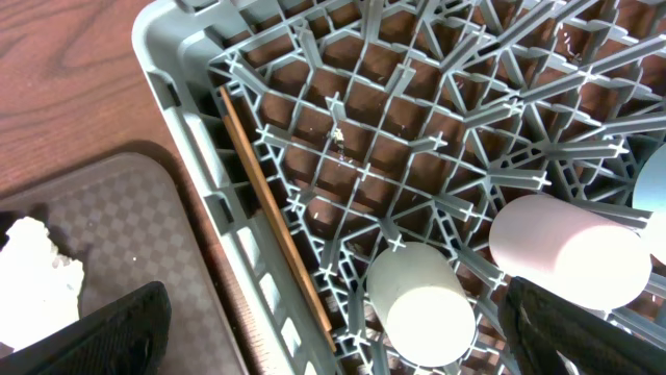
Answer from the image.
The axial distance from the jaws to the white cup located at (414, 290) is ten centimetres.
Relative to my fingers, the grey rack located at (572, 154) is on my right.
To be level with the grey rack located at (572, 154), the gripper must still advance nineteen centimetres.
Compared with the fingertips, the white cup located at (414, 290) sits off to the side by five centimetres to the right.
